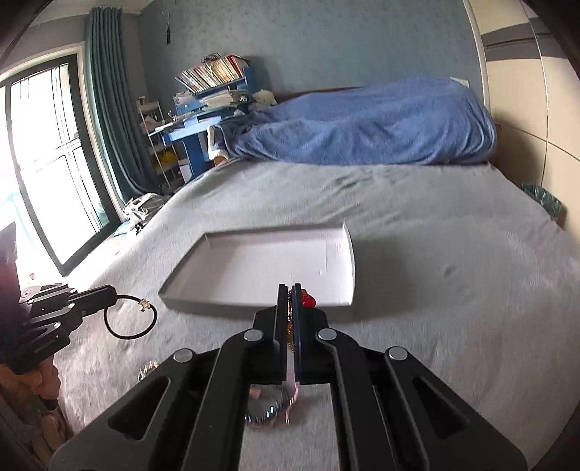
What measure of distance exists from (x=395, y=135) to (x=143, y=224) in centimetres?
172.2

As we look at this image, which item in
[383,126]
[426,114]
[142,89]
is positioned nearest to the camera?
[426,114]

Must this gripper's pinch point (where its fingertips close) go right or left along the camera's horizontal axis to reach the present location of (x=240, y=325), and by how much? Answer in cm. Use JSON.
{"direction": "left", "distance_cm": 6.6}

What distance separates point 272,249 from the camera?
42.6 cm

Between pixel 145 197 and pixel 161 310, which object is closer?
pixel 161 310

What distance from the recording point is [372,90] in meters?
0.95

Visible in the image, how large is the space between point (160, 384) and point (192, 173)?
212.6cm

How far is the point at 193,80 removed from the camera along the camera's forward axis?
141.1cm

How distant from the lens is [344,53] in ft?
3.96

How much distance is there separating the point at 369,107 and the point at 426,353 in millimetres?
1063

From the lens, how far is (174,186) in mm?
2110

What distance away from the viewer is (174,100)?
156.6 cm

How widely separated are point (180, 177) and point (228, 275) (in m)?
2.17

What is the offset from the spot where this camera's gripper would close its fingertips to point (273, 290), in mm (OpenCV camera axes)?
(-22, 44, 207)

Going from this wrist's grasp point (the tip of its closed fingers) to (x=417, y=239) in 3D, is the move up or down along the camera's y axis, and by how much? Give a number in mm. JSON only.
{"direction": "up", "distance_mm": 33}

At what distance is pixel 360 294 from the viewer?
30.1cm

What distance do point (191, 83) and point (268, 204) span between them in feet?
5.42

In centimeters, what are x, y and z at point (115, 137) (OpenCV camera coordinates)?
(-153.1, -89.7, 139.1)

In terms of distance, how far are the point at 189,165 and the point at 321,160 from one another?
1.46 metres

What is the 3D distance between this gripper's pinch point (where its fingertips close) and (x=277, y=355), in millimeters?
58

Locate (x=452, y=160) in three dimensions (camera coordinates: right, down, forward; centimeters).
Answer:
(67.5, -31.5, 68.7)

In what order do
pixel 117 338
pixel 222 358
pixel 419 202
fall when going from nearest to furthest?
pixel 222 358, pixel 117 338, pixel 419 202

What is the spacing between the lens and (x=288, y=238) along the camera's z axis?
0.43 m

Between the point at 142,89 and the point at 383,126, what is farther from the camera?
the point at 142,89

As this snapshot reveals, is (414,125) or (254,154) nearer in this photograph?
(414,125)

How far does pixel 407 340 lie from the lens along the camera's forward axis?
0.22 metres

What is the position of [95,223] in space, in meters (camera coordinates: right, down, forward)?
(-1.867, -0.141, 1.574)
